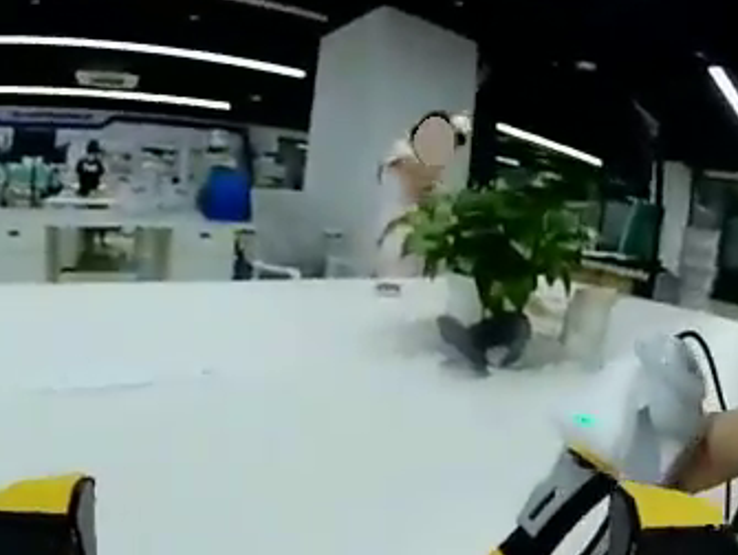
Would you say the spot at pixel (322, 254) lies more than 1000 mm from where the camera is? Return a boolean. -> True
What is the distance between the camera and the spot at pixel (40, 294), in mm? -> Its depth is about 832 mm.
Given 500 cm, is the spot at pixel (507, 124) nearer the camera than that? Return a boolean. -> True
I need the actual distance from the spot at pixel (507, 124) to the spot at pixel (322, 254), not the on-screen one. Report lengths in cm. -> Around 237.7 cm, point to point.
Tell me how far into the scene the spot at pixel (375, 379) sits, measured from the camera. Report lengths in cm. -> The spot at pixel (375, 379) sits about 67.3 cm away.
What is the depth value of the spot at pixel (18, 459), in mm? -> Roughly 326 mm.
